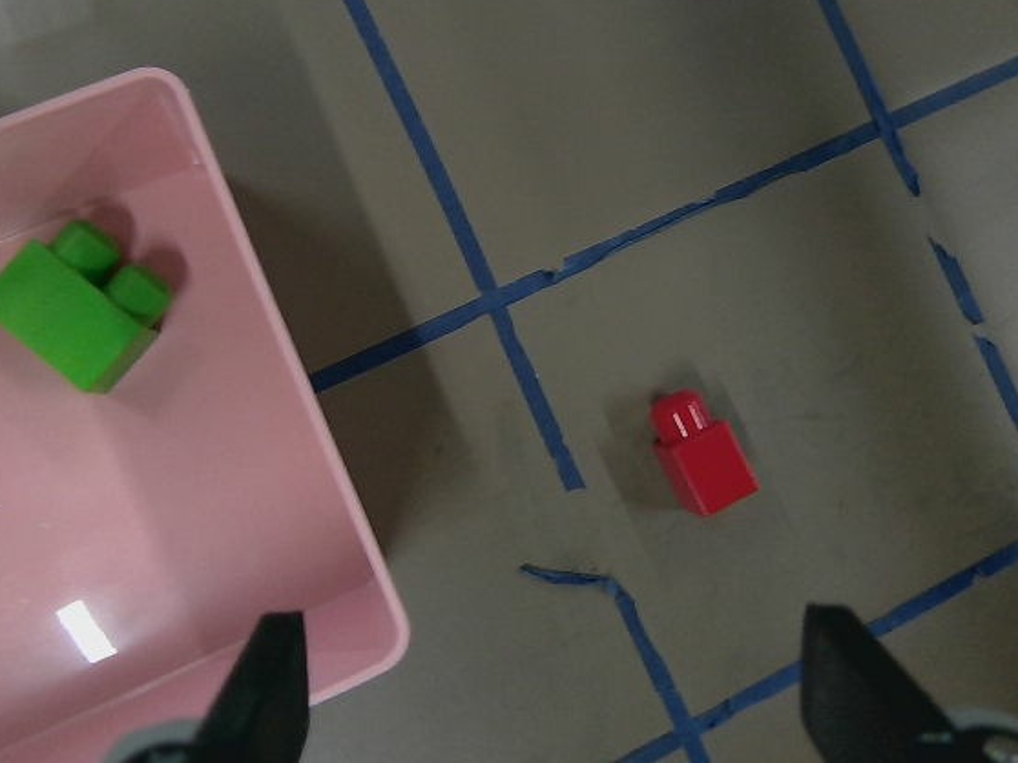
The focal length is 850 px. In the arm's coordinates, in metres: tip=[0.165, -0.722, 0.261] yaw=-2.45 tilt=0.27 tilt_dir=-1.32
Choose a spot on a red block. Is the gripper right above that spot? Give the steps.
Red block: at (695, 448)
Going straight down, the gripper lands at: (452, 511)
Error right in the image: about 0.115 m
Error up in the image: about 0.029 m
Image right, in the arm's axes = (cos(yaw), sin(yaw)) = (cos(-2.45), sin(-2.45)) = (-0.770, -0.638)
Image up, in the arm's axes = (-sin(yaw), cos(yaw)) = (0.638, -0.770)
Move = error right * image right + error up * image up = 0.115 * (-0.770, -0.638) + 0.029 * (0.638, -0.770) = (-0.070, -0.096) m
Target = tip + move = (0.165, -0.722) + (-0.070, -0.096) = (0.095, -0.818) m
Length of the move = sqrt((-0.070)^2 + (-0.096)^2) = 0.119 m
Lined up (within 0.02 m)? 0.119 >= 0.02, so no
